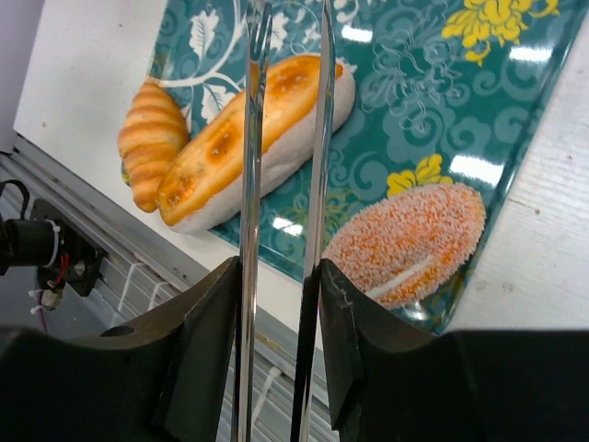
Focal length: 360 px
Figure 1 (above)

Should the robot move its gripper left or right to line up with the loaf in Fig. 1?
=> left
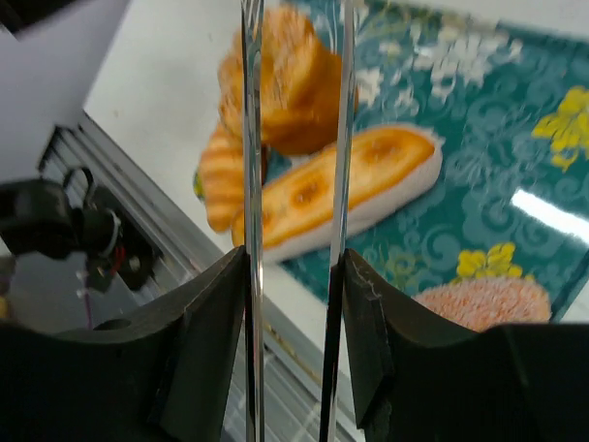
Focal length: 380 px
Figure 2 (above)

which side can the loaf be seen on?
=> right
